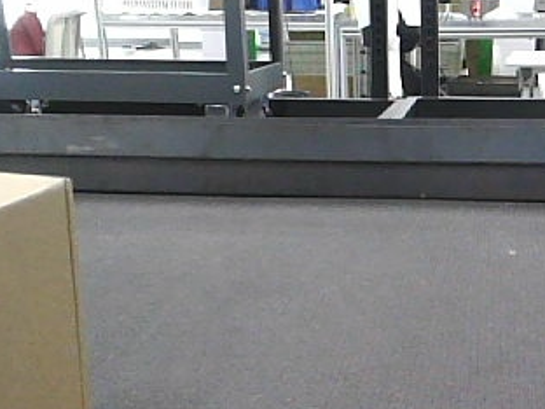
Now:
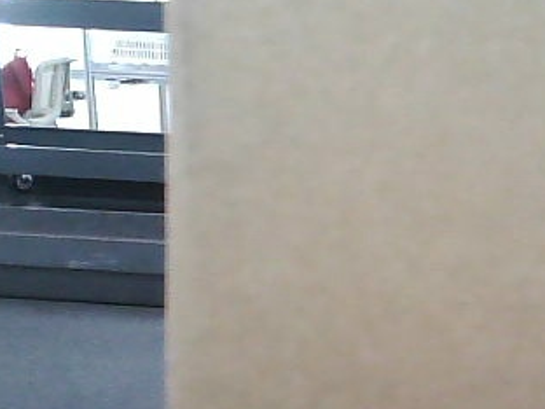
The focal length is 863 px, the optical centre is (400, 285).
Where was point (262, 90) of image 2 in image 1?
out of view
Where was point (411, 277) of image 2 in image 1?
out of view
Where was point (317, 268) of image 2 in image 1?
out of view
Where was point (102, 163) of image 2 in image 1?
[107, 79]
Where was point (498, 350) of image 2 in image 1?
out of view
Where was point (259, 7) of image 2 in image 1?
out of view
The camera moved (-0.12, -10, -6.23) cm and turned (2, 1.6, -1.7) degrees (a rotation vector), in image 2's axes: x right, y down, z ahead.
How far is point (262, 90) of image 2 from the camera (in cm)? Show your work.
Same point in image 1: out of view, so can't triangulate
Depth ≈ 8.4 cm
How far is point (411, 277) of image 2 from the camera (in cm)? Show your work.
Same point in image 1: out of view, so can't triangulate
Depth ≈ 8.5 cm
